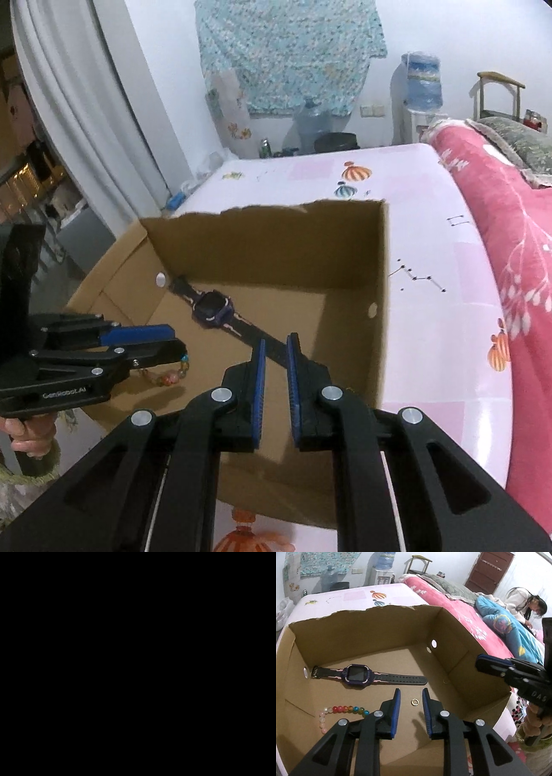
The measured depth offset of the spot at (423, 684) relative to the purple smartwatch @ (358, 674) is 4.4 cm.
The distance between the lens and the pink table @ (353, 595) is 37.7 cm.
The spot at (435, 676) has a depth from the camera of 25.5 cm.
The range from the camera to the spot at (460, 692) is 24.2 cm.
